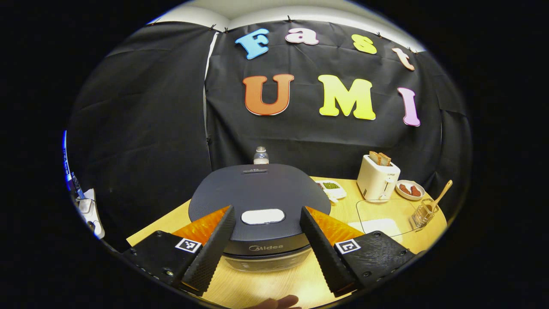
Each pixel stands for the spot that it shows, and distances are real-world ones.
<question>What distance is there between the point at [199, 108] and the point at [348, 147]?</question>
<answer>around 36.3 in</answer>
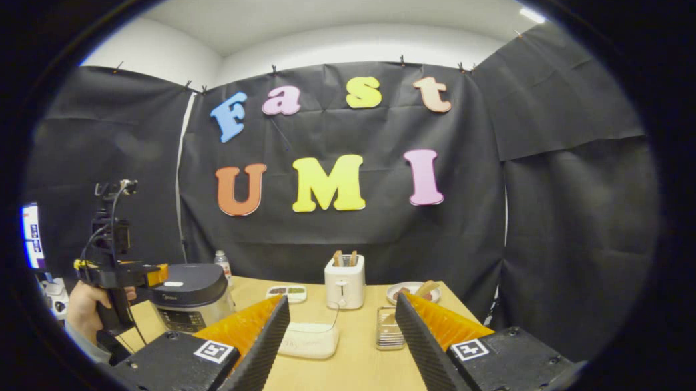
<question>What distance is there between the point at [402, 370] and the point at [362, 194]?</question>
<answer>around 33.3 in</answer>
